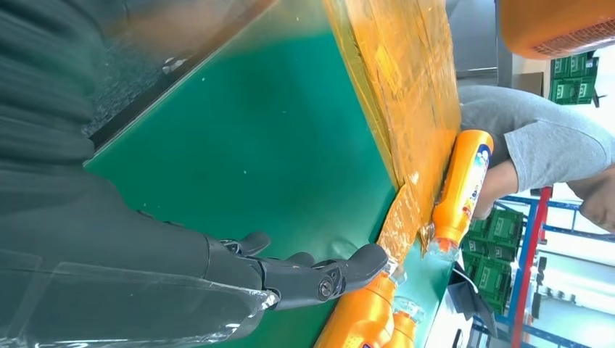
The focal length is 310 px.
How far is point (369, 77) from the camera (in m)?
0.399
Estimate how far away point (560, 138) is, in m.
0.745
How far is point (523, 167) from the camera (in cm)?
74.6
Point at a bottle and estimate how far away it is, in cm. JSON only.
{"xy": [453, 210], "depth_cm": 60.5}
